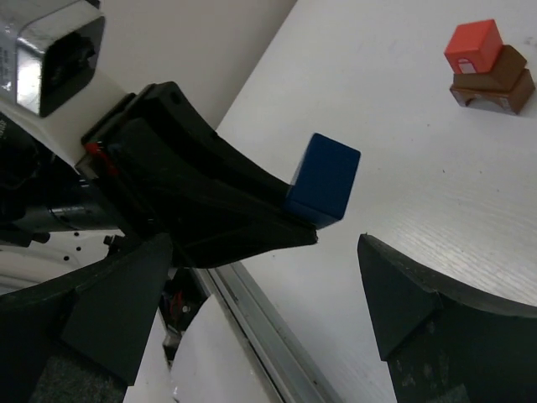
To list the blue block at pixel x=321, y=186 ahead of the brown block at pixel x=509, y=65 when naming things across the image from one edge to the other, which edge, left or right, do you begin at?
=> Left.
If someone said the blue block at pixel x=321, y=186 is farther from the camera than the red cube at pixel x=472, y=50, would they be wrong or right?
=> Wrong.
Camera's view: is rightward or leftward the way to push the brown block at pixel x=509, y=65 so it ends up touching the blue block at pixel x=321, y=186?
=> Leftward.
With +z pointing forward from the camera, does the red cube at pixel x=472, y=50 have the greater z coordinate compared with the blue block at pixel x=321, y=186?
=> Yes.
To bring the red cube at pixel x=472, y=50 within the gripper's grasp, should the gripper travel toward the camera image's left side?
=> No.
